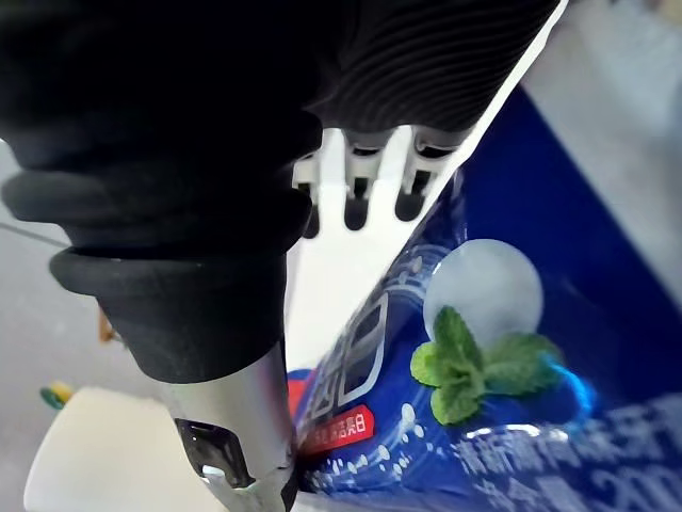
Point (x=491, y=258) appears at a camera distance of 8.1 cm.
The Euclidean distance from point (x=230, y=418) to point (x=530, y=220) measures 8.3 cm.
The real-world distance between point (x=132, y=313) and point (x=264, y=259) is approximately 2.9 cm.
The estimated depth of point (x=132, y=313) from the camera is 6.6 cm.
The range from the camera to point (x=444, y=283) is 9.1 cm.
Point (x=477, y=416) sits 8.1 cm from the camera.
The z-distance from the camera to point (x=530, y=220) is 7.4 cm.
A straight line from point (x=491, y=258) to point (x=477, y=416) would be 4.0 cm long.
